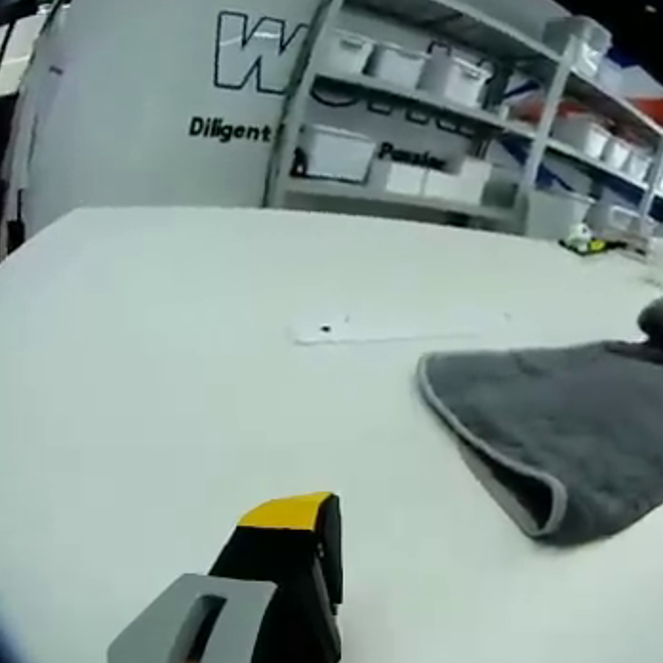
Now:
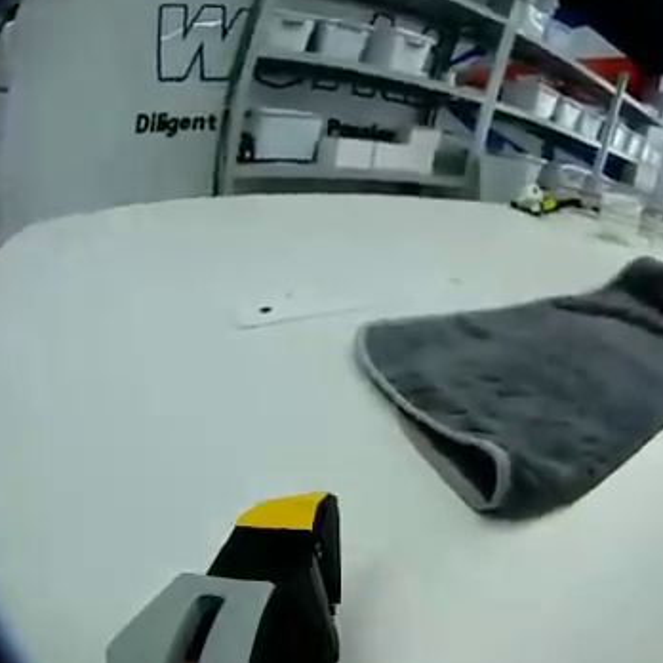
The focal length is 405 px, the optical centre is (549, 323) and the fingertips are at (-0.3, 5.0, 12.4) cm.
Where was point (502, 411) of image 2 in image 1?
[557, 446]
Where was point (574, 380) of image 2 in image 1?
[622, 421]
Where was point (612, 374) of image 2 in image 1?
[657, 417]
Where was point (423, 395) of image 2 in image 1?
[484, 426]
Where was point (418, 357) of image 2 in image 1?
[477, 390]
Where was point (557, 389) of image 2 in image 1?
[606, 429]
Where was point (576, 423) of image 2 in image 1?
[623, 461]
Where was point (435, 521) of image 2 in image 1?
[489, 546]
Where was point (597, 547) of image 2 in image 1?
[636, 575]
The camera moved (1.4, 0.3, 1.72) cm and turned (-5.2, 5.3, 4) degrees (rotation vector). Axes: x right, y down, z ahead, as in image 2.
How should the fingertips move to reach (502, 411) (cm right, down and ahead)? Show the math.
Match in image 1: (557, 446)
Lens distortion: small
Corrected for the turn = (557, 446) rotated by (5.2, -5.3, -4) degrees = (527, 407)
Disparity in x = 527 - 502 = 25 px
Pixels from centre = 527 - 549 = -22 px
Depth = (focal length * move right - pixels from centre * move ahead) / disparity = (405 * 1.4 - (-22) * 1.72) / 25 = (567 - (-37.84)) / 25 = 604.84 / 25 = 24.2 cm
Right of the camera = (x - centre x) * depth / focal length = (502 - 549) * 24.2 / 405 = -2.8 cm
Down from the camera = (y - centre y) * depth / focal length = (411 - 323) * 24.2 / 405 = 5.3 cm
Offset = (right, down, depth) - fingertips = (-2.8, 5.3, 24.2) - (-0.3, 5.0, 12.4) = (-2.5, 0.3, 11.8) cm
Is that point where the fingertips would close? no
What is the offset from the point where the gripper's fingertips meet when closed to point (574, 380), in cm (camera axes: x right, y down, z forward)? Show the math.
Match in image 1: (622, 421)
Lens distortion: too large to triangulate
Depth ~ 30.0 cm
Right of the camera = (x - centre x) * depth / focal length = (574 - 549) * 30.0 / 405 = 1.9 cm
Down from the camera = (y - centre y) * depth / focal length = (380 - 323) * 30.0 / 405 = 4.2 cm
Offset = (right, down, depth) - fingertips = (1.9, 4.2, 30.0) - (-0.3, 5.0, 12.4) = (2.2, -0.8, 17.6) cm
Is that point where the fingertips would close? no
